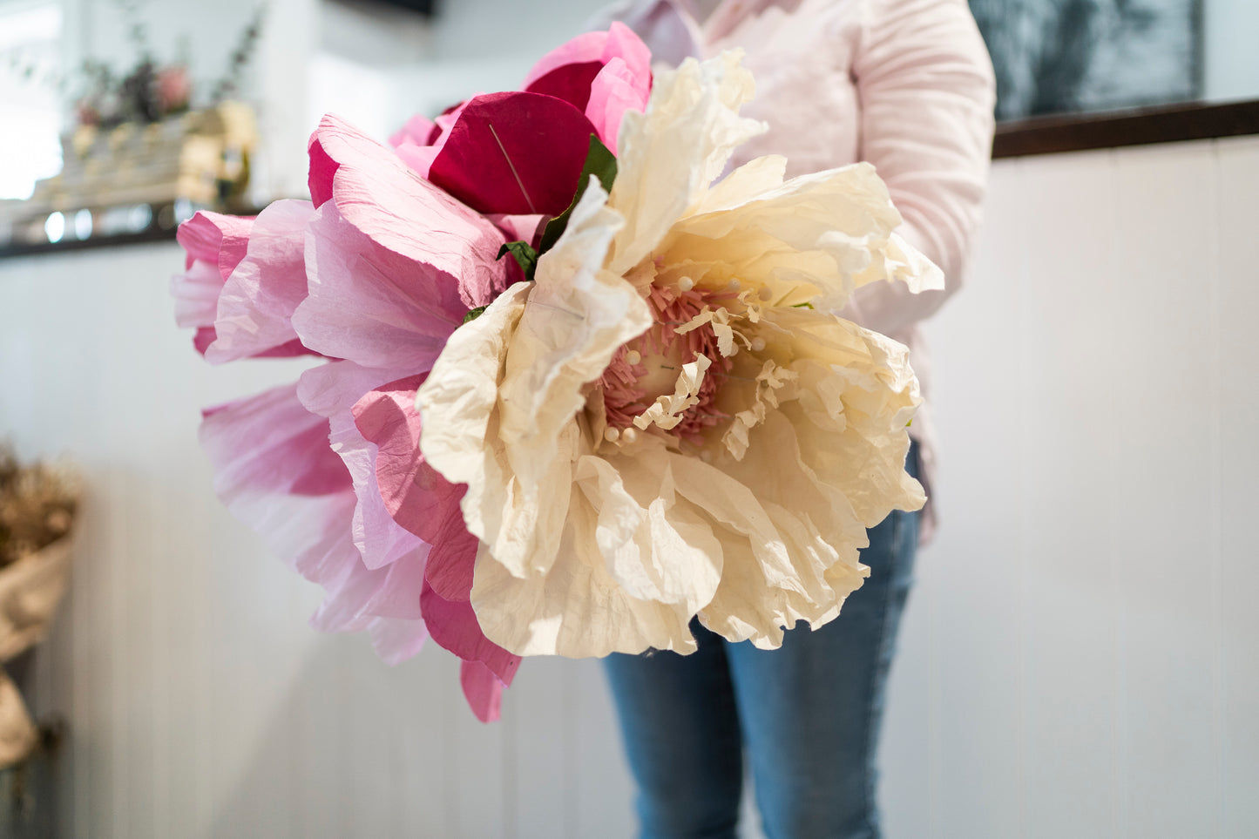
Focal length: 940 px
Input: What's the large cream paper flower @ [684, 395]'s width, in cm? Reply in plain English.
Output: About 41.1 centimetres, judging by the image.
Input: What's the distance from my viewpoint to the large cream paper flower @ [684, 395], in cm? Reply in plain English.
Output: 64.0 centimetres.
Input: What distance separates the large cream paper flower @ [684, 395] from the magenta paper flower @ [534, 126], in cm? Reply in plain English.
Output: It comes to 23.8 centimetres.
